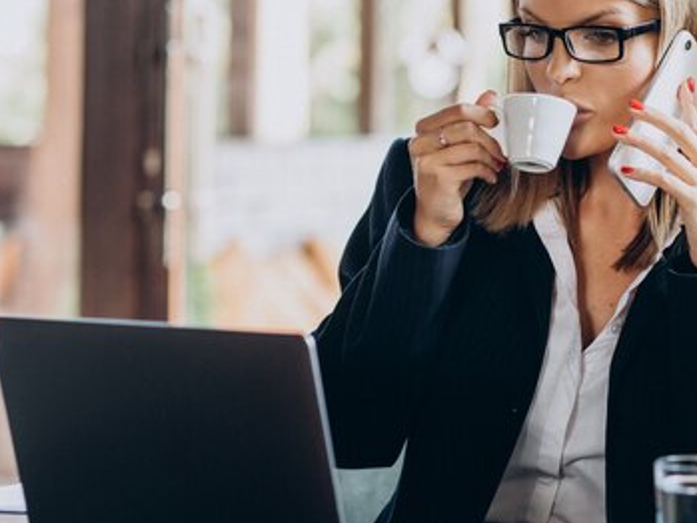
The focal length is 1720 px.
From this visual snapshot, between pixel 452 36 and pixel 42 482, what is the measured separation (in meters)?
3.24

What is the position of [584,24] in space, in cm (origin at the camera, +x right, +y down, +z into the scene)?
(25, -25, 183)

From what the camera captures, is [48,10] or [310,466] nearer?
[310,466]

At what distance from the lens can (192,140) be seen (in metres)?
4.61

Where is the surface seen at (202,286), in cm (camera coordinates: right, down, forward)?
(-39, 7, 467)

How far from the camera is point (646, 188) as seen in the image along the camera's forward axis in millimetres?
1856

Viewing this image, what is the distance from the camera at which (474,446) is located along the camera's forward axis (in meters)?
1.82

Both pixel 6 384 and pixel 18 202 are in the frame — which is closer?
pixel 6 384

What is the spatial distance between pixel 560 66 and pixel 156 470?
752mm

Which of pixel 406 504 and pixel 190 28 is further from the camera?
pixel 190 28

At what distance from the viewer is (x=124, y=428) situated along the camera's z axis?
1267 millimetres

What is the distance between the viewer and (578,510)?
180 cm

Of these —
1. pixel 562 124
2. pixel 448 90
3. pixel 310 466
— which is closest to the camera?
pixel 310 466

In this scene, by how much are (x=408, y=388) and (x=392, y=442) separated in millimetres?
70

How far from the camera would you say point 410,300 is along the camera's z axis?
1.84 metres

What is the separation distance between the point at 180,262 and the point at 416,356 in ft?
9.25

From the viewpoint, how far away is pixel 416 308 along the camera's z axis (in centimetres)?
185

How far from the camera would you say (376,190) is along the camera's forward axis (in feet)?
6.78

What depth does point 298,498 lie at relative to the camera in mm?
1203

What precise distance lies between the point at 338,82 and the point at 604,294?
271 centimetres

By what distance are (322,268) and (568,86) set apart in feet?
9.33

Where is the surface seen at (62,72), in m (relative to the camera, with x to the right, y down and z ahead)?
(-0.78, -0.51, 4.71)

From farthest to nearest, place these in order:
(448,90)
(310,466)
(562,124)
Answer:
1. (448,90)
2. (562,124)
3. (310,466)
